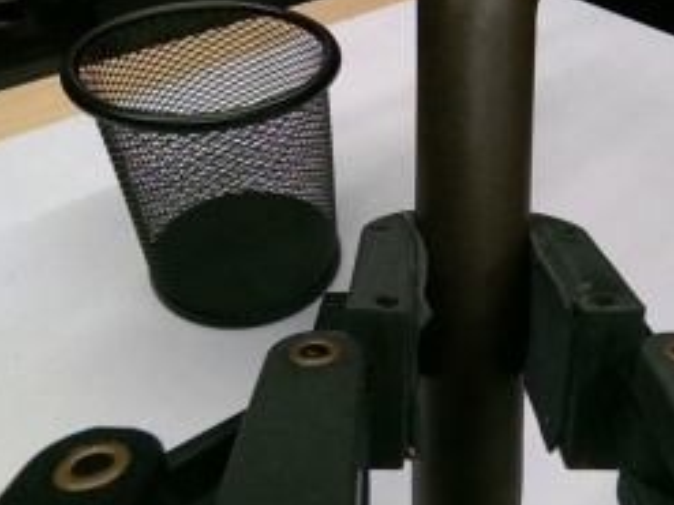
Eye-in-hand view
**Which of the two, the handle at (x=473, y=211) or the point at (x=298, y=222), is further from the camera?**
the point at (x=298, y=222)

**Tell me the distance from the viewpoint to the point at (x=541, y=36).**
44.5 centimetres

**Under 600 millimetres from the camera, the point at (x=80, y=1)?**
no

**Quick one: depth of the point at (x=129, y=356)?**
24.3 centimetres

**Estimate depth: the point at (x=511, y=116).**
8.0 centimetres

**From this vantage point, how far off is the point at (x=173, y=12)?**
23.8 centimetres

